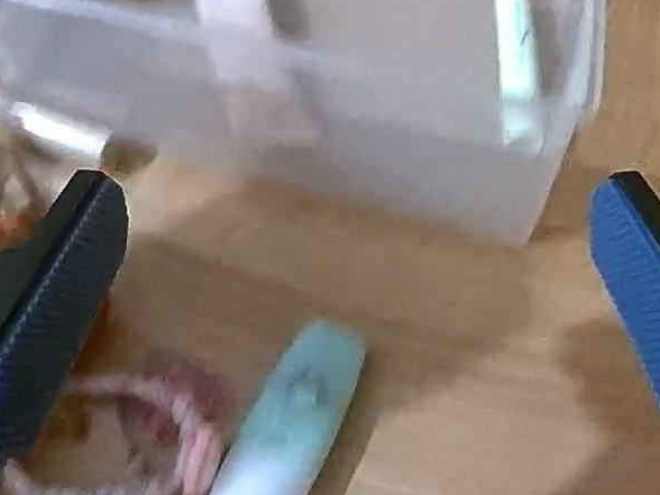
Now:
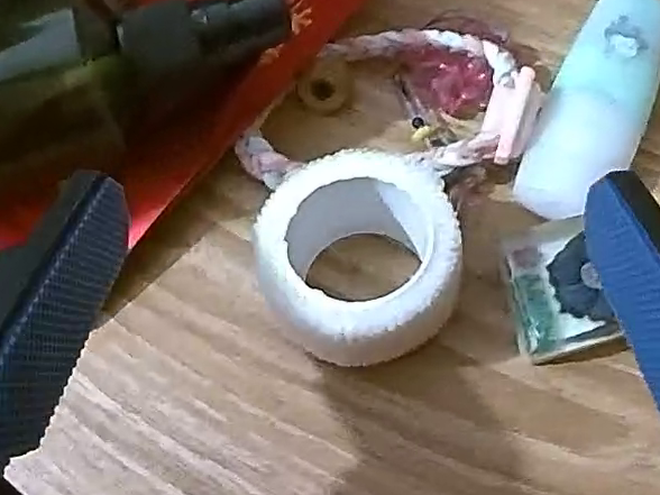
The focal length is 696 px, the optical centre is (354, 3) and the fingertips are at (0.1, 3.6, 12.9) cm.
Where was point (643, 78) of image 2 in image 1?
[322, 423]
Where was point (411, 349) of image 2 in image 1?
out of view
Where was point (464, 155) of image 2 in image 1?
[160, 493]
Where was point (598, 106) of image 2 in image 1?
[275, 454]
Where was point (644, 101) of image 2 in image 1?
[321, 445]
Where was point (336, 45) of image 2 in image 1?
[69, 386]
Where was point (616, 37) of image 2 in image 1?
[298, 387]
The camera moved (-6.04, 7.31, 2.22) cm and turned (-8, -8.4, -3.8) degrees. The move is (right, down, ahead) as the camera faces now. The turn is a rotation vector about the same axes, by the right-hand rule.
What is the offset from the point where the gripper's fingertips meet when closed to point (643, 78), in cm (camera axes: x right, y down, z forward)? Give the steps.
Same point in image 1: (322, 423)
Lens distortion: too large to triangulate
Depth by eye ~ 15.8 cm
Right of the camera ~ 7.0 cm
Down from the camera ~ 1.8 cm
Offset = (right, down, depth) - fingertips = (7.0, 1.8, 15.8) - (0.1, 3.6, 12.9) = (6.9, -1.8, 2.9) cm
Would closing now pinch that exact spot? no
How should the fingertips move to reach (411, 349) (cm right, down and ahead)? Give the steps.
Same point in image 1: out of view, so can't triangulate
Depth by eye ~ 11.9 cm
Right of the camera ~ 1.1 cm
Down from the camera ~ 6.5 cm
Offset = (right, down, depth) - fingertips = (1.1, 6.5, 11.9) - (0.1, 3.6, 12.9) = (1.0, 2.9, -1.0) cm
Would closing now pinch that exact spot? no
